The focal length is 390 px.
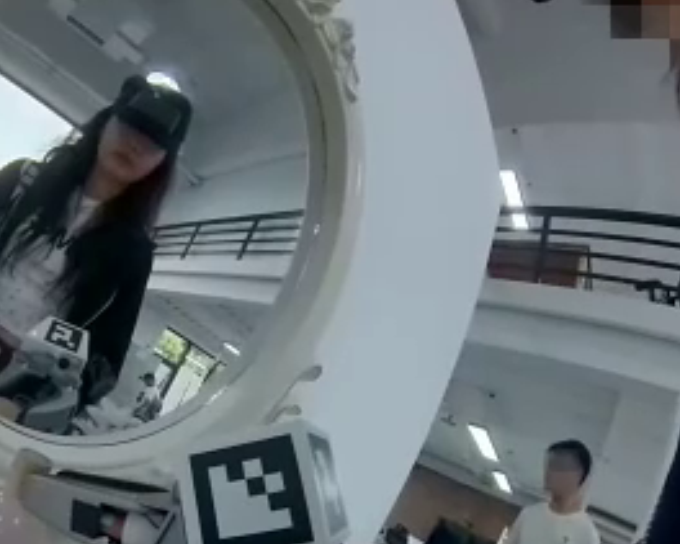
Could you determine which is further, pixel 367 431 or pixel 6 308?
pixel 367 431

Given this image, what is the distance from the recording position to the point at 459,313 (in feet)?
3.39

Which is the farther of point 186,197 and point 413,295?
point 413,295

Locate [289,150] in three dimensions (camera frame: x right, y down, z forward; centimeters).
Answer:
(-5.7, -15.7, 52.6)

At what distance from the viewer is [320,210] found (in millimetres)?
544

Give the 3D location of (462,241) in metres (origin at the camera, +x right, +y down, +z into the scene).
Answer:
(0.281, -0.074, 0.992)

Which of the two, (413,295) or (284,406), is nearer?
(284,406)

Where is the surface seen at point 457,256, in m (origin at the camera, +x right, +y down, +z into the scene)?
(0.262, -0.038, 0.965)

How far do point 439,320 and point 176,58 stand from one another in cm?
71.7

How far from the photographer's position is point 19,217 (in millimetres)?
251

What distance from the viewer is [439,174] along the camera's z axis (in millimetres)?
840

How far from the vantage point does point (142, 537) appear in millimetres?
154

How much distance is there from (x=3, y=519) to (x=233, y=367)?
0.998 ft

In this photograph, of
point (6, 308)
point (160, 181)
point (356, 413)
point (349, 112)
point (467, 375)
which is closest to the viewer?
point (6, 308)

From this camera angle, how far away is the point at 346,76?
532 millimetres

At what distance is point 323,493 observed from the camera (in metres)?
0.17

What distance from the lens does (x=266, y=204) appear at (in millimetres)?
495

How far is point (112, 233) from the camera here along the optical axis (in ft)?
1.07

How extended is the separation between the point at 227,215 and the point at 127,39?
0.21m

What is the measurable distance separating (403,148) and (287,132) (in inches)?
9.62

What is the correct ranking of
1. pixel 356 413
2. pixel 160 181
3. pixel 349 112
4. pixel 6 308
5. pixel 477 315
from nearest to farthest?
pixel 6 308 → pixel 160 181 → pixel 349 112 → pixel 356 413 → pixel 477 315

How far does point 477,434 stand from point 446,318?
12.850 feet

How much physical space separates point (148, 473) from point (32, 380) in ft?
0.47
